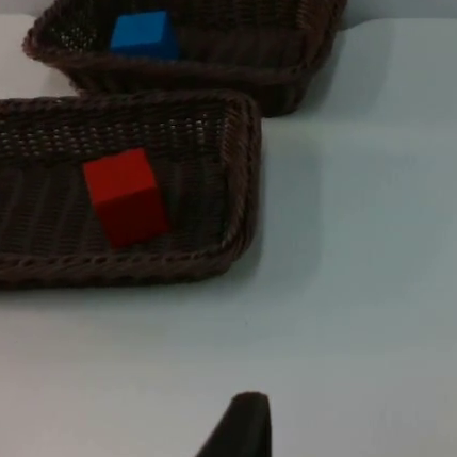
Input: Tell me how wide the blue cube at [146, 33] is.
Output: About 5.6 cm.
Input: How far is the blue cube at [146, 33] from me, looking through this camera?
Output: About 61.4 cm.
